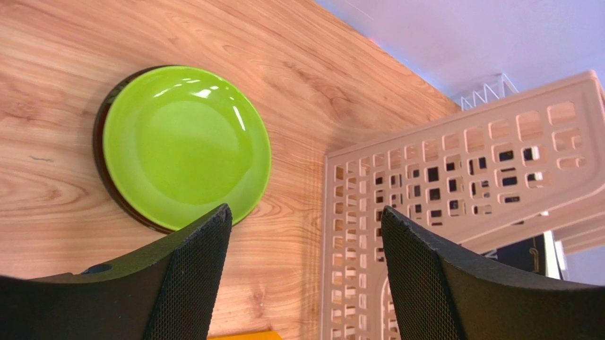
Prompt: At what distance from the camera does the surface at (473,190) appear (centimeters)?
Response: 26

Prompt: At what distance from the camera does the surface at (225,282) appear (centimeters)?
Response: 30

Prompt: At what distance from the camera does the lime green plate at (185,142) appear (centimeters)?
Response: 28

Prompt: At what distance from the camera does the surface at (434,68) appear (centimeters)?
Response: 63

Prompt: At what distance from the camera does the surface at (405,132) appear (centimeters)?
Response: 32

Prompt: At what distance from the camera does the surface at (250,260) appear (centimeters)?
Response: 32

